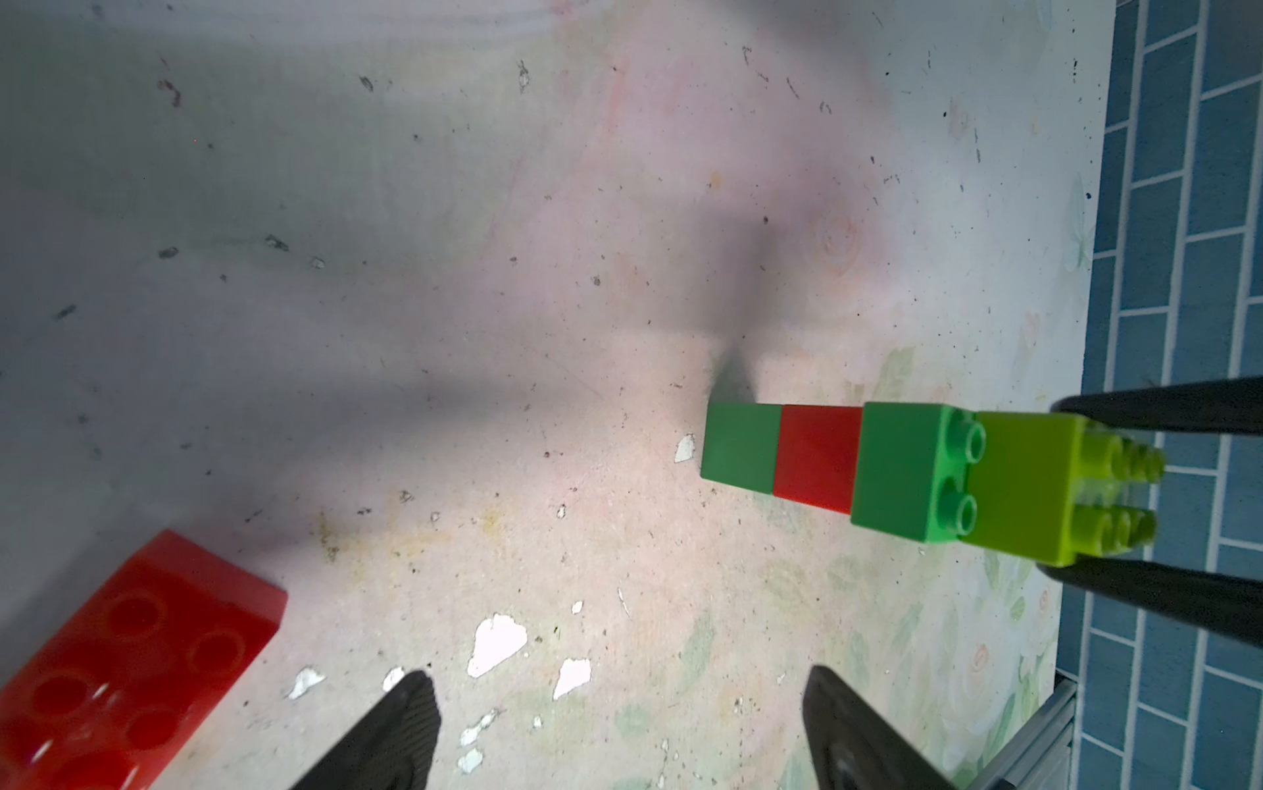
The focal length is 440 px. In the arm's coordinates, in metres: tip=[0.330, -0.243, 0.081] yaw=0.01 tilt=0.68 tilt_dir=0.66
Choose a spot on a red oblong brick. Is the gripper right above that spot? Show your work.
Red oblong brick: at (137, 650)
Where the gripper would land: (512, 568)
Gap right in the picture: about -0.085 m
Gap up in the picture: about 0.008 m, ignoring height (the point only appears below the landing spot because of the viewpoint)
Picture right, in the arm's axes = (cos(yaw), sin(yaw)) = (cos(0.01), sin(0.01)) = (1.000, 0.010)
Picture up, in the arm's axes = (-sin(yaw), cos(yaw)) = (-0.010, 1.000)
Move = gap right * picture right + gap up * picture up = -0.085 * (1.000, 0.010) + 0.008 * (-0.010, 1.000) = (-0.085, 0.007) m
Goal = tip + move = (0.330, -0.243) + (-0.085, 0.007) = (0.245, -0.236) m
Length of the move = sqrt((-0.085)^2 + 0.007^2) = 0.085 m
Lined up (within 0.02 m)? 0.085 >= 0.02, so no
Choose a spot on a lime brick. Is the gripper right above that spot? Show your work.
Lime brick: at (1017, 489)
Where the gripper would land: (512, 568)
Gap right in the picture: about 0.091 m
Gap up in the picture: about 0.034 m
Picture right, in the arm's axes = (cos(yaw), sin(yaw)) = (cos(0.01), sin(0.01)) = (1.000, 0.010)
Picture up, in the arm's axes = (-sin(yaw), cos(yaw)) = (-0.010, 1.000)
Move = gap right * picture right + gap up * picture up = 0.091 * (1.000, 0.010) + 0.034 * (-0.010, 1.000) = (0.091, 0.035) m
Goal = tip + move = (0.330, -0.243) + (0.091, 0.035) = (0.421, -0.208) m
Length of the move = sqrt(0.091^2 + 0.035^2) = 0.097 m
Lined up (within 0.02 m)? 0.097 >= 0.02, so no
